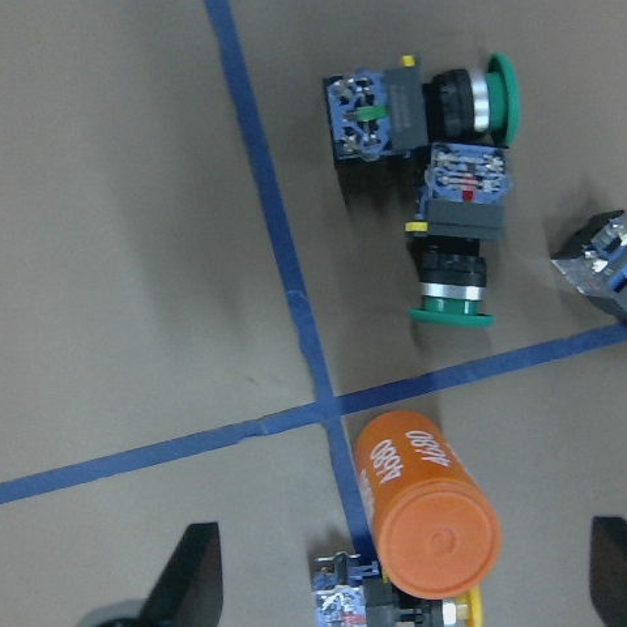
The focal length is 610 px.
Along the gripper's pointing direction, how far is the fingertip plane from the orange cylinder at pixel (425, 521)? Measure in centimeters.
6 centimeters
